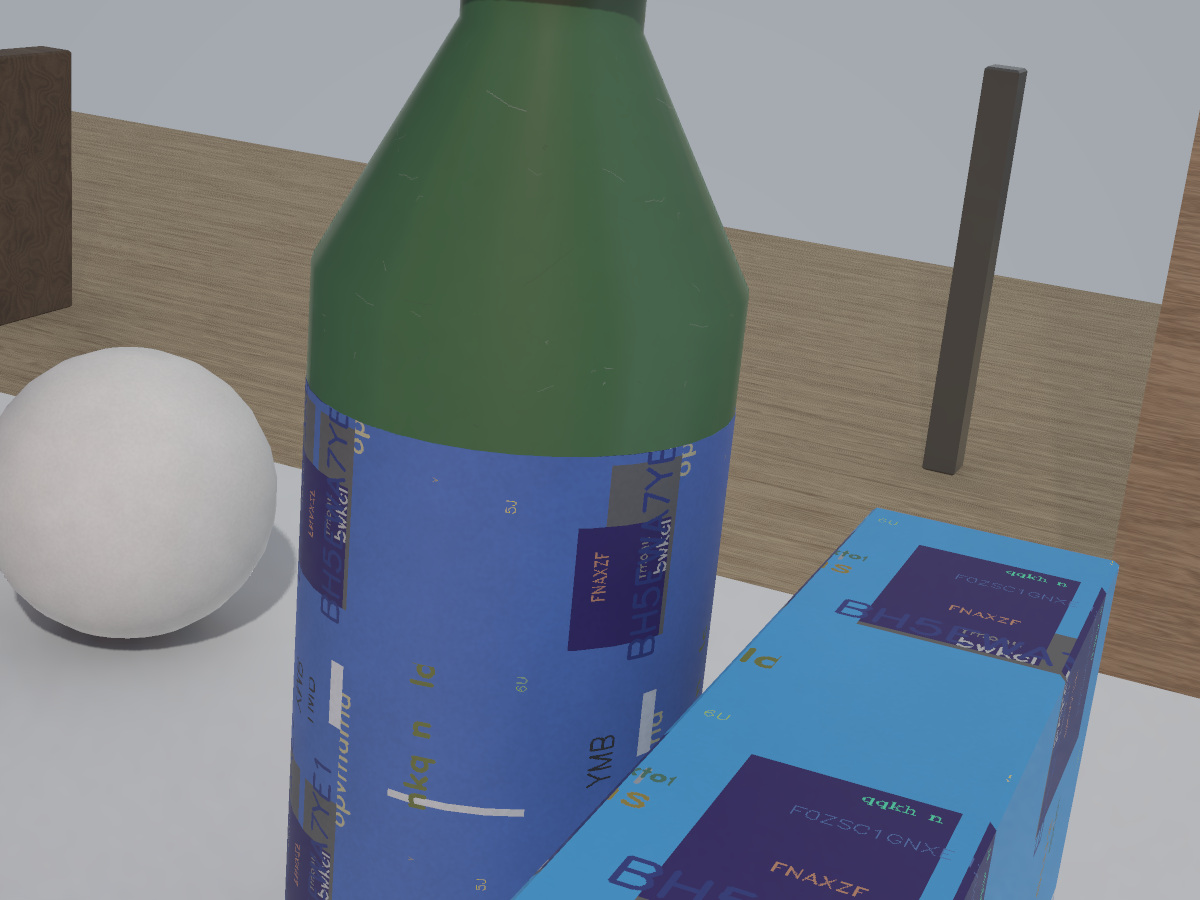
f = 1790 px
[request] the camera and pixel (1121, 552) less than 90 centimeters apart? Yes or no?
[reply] No.
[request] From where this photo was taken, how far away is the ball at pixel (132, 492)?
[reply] Approximately 38.1 centimeters.
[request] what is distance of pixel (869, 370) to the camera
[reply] Approximately 373.1 centimeters.
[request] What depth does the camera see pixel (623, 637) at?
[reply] Approximately 25.2 centimeters.
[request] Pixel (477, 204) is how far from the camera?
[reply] Approximately 23.6 centimeters.
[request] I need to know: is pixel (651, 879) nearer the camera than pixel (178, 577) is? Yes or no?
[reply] Yes.
